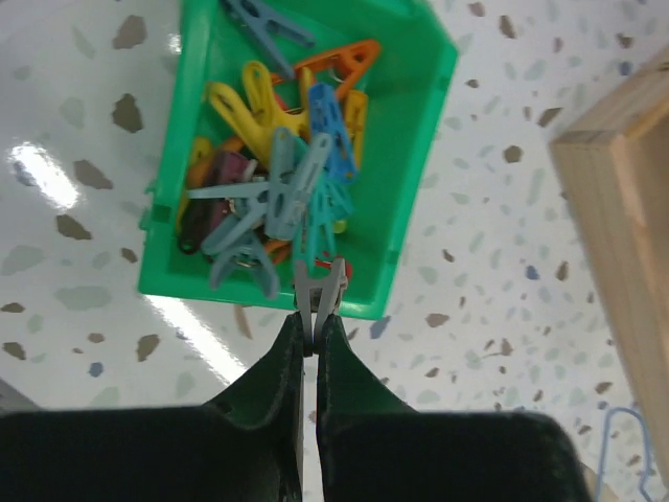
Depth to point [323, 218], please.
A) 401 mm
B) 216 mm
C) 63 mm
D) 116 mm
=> B)
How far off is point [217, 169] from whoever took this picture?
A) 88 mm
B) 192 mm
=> B)
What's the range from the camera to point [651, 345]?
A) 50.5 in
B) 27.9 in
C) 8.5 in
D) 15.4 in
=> D)
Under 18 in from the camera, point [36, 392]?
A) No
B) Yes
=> B)
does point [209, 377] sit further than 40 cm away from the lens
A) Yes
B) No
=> B)
